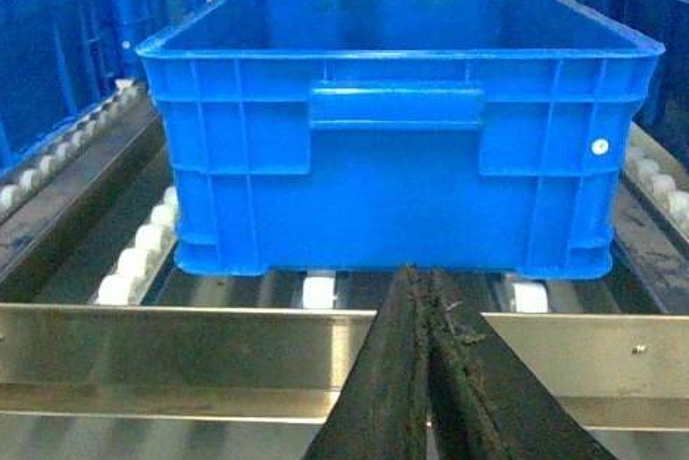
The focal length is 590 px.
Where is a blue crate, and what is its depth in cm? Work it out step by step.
Location: (367, 118)
Edges: (163, 119), (628, 123)
Apparent size = sqrt((628 - 163)**2 + (123 - 119)**2) = 465 px
Actual size ~ 29.2 cm
Distance = focal length * actual size / apparent size = 590 * 29.2 / 465 = 37.0 cm
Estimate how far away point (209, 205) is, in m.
0.403
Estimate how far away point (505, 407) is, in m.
0.069
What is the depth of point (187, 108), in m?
0.368
